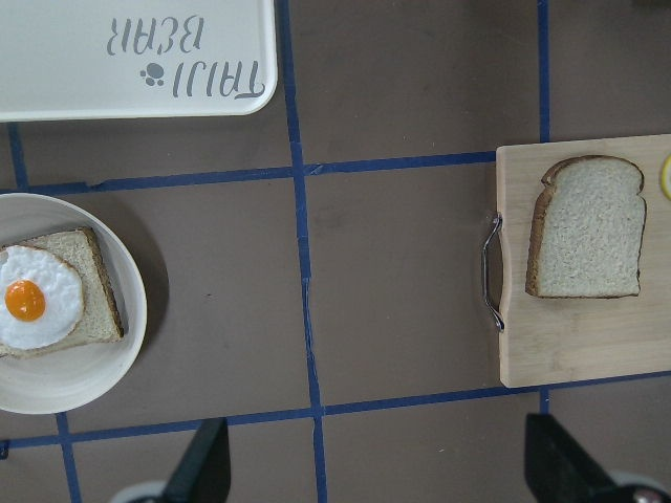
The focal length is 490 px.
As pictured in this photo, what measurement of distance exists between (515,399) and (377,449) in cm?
15.0

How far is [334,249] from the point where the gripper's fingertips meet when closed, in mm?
309

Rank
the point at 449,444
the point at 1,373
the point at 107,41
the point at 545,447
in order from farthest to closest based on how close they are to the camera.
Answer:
the point at 449,444 → the point at 1,373 → the point at 107,41 → the point at 545,447

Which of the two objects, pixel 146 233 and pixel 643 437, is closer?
pixel 146 233

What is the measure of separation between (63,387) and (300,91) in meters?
0.349

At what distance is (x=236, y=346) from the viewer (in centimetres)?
47.0

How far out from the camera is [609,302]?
48.1 cm

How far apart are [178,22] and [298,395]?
360 millimetres

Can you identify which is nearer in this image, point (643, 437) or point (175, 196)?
point (175, 196)

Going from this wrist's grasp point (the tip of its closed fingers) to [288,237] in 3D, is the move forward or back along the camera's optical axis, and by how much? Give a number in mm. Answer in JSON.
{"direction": "forward", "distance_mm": 298}

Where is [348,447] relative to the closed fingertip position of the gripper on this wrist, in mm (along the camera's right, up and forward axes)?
(-1, -142, 336)

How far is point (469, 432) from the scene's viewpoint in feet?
1.654

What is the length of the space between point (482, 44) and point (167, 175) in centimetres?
31.1

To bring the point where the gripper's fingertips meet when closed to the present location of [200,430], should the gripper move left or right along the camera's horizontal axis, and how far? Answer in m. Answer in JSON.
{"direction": "left", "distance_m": 0.050}

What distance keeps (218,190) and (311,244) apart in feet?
0.325

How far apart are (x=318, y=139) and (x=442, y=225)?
0.144 metres

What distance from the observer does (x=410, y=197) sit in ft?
1.514

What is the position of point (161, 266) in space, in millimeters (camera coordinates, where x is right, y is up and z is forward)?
(-163, -14, 452)

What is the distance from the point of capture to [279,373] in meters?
0.478

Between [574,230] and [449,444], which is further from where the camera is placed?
[449,444]

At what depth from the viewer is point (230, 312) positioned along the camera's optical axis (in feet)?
1.524

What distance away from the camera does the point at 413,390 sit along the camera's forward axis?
0.492m

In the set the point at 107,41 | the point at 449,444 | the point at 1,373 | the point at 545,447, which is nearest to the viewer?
the point at 545,447

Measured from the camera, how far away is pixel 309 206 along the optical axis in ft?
1.493

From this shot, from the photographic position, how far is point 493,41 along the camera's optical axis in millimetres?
446

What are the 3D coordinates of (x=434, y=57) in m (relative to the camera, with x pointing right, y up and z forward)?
(0.088, 0.177, 0.444)

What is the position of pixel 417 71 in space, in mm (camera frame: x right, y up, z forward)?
(73, 164, 444)
